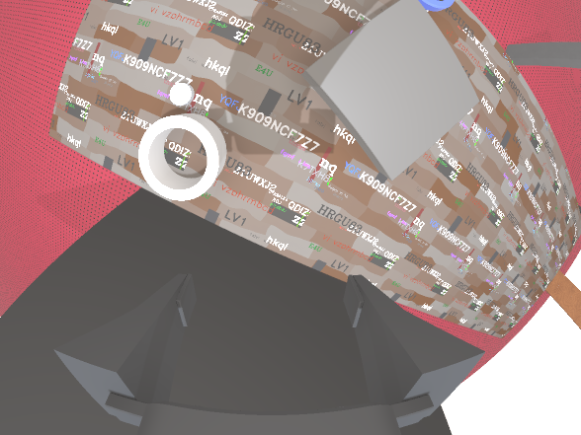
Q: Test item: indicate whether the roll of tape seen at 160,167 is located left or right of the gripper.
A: To grasp the roll of tape seen at 160,167, the jaws have to slide left.
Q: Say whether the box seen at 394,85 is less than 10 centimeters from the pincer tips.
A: No
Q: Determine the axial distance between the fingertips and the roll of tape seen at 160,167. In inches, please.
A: Projected onto the approach axis, the distance from the fingertips to the roll of tape seen at 160,167 comes to 8.1 inches.
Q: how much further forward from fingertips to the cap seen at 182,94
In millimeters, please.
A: Depth-wise, along the approach, the cap seen at 182,94 lies in front of the fingers by 210 millimeters.
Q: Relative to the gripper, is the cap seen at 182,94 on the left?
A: Yes
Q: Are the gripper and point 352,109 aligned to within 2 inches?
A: No
